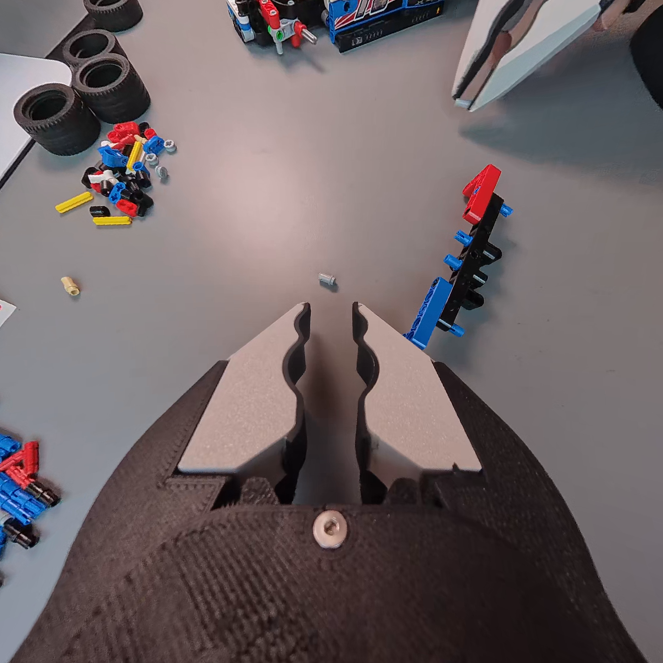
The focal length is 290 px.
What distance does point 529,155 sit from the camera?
7.63 inches

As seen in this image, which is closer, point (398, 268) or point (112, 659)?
point (112, 659)

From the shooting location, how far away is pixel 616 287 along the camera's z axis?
161 millimetres

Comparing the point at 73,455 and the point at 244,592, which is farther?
the point at 73,455

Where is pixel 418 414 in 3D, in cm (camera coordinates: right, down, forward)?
(2.3, 2.2, 7.6)

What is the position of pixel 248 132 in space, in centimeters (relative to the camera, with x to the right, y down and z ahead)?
(-6.1, -14.6, 21.2)

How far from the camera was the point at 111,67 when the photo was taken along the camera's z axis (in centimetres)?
21.4

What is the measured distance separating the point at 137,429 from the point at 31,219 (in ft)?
0.555

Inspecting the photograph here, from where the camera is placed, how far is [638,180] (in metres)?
0.183

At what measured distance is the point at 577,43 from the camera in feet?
0.740

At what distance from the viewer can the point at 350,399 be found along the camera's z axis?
14.9 centimetres

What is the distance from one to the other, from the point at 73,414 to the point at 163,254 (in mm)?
102

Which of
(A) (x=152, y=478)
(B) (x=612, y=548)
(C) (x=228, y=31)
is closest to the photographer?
(A) (x=152, y=478)

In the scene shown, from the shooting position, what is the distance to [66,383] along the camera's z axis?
6.22 inches

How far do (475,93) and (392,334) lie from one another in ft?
0.675

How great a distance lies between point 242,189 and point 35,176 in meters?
0.153

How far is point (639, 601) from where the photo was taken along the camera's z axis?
11.7cm

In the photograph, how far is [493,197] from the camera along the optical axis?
15.9 centimetres

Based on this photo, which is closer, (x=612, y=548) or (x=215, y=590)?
(x=215, y=590)

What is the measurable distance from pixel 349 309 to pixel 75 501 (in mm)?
167

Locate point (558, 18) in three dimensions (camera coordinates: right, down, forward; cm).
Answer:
(11.9, -16.4, 15.1)

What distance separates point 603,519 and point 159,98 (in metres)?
0.385

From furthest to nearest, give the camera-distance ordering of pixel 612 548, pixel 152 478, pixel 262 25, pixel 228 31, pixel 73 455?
pixel 228 31
pixel 262 25
pixel 73 455
pixel 612 548
pixel 152 478
